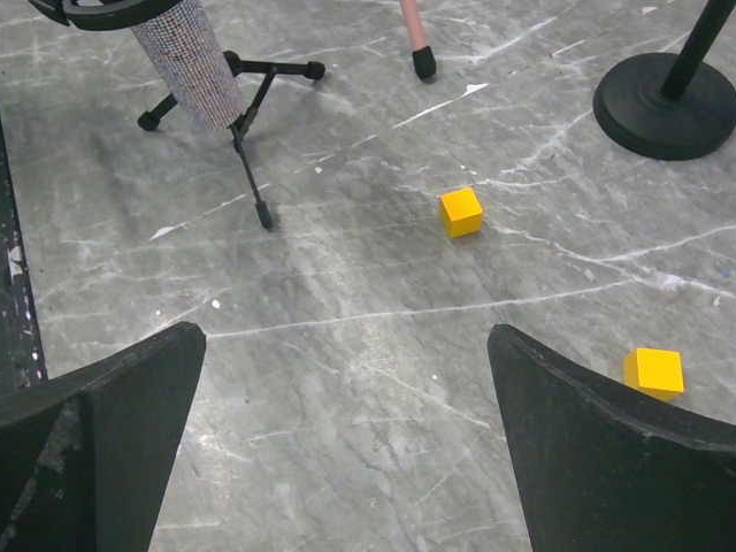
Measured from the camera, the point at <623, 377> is 32.9 centimeters away.
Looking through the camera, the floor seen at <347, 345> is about 35.5 centimeters away.
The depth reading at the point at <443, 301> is 36.4 centimeters.
